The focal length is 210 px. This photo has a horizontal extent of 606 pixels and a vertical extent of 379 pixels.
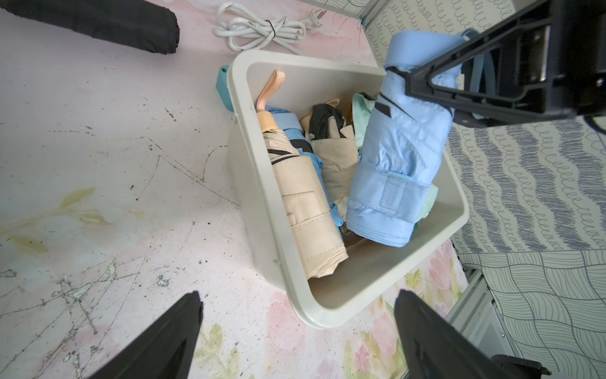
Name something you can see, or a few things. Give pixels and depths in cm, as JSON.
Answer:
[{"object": "beige umbrella", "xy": [301, 196], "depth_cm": 18.6}, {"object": "light blue umbrella", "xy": [397, 157], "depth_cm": 17.3}, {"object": "storage box", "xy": [262, 183], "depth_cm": 15.0}]

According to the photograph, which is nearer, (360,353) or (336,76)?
(336,76)

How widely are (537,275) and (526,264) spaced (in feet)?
0.081

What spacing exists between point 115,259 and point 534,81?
359 millimetres

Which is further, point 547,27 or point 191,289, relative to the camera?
point 191,289

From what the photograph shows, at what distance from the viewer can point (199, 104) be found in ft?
0.972

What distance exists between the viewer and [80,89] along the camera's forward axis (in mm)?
233

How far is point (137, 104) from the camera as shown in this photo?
0.257 metres

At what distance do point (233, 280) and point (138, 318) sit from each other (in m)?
0.093

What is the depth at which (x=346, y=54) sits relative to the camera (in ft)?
1.692

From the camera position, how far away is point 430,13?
0.523 m

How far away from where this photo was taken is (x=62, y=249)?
7.63 inches

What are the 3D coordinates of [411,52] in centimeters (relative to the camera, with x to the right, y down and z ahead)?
(8.6, -9.4, 16.1)

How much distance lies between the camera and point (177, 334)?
0.079 m

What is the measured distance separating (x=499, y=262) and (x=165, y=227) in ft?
2.295

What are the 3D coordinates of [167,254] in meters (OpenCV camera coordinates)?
(-0.143, 0.071, 0.232)

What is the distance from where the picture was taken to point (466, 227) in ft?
1.812
